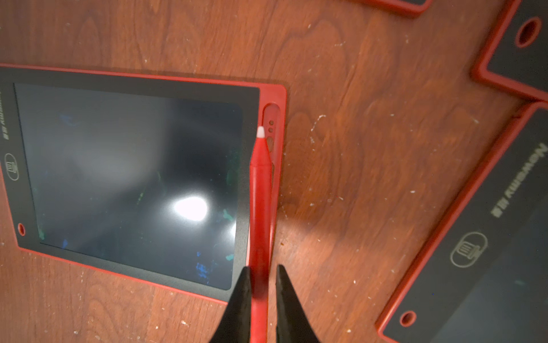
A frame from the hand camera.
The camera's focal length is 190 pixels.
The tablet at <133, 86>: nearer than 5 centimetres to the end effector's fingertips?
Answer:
no
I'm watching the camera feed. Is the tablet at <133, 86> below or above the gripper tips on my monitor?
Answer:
above
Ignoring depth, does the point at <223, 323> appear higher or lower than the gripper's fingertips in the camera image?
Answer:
lower
